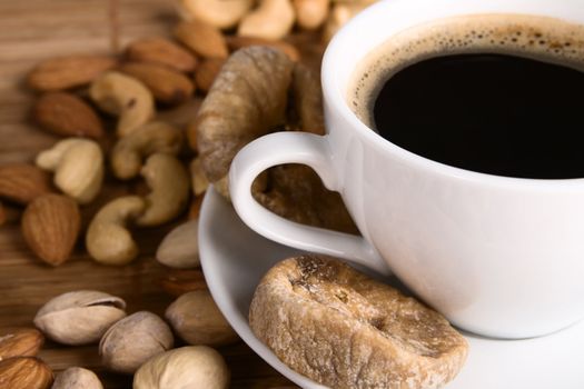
> Distance, the coffee cup handle at (283, 226) to the almond at (68, 71) (mm)?
Approximately 120 millimeters.
> The pistachio shell at (79, 316) vs the almond at (68, 71), which is nearer the lens?
the pistachio shell
> Estimate depth: the cashew nut at (164, 189). Report lengths in mm.
Approximately 331 millimeters.
